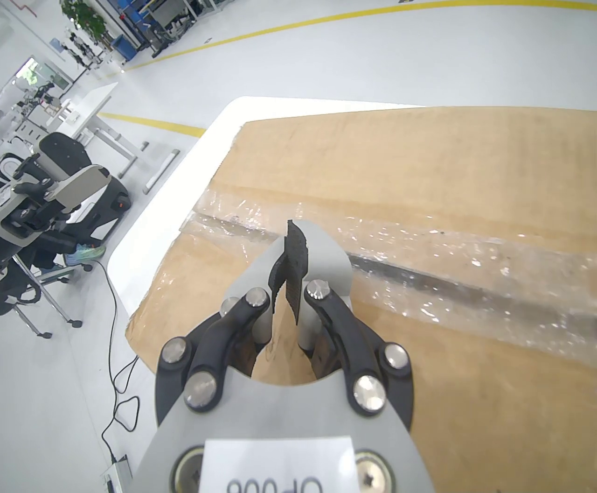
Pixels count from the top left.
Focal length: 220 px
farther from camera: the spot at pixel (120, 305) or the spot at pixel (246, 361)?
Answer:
The spot at pixel (120, 305) is farther.
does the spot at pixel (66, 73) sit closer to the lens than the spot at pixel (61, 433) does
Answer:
no
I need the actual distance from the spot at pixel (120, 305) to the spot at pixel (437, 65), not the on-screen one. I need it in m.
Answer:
Close to 2.39 m.
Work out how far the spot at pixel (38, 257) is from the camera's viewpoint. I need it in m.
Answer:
Approximately 1.50 m.
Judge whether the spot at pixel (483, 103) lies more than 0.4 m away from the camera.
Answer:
yes
